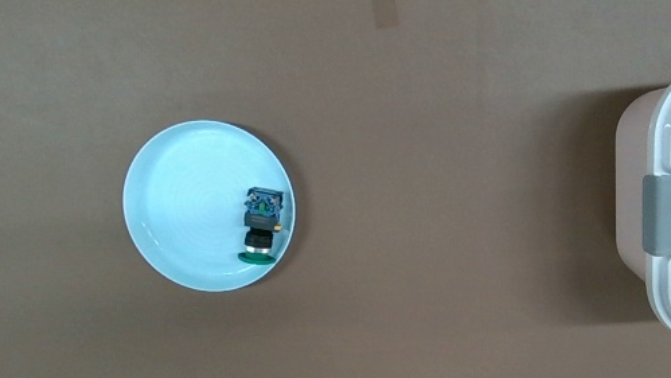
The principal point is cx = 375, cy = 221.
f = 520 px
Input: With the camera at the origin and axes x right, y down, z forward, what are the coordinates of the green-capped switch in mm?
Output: (-119, 3, 540)
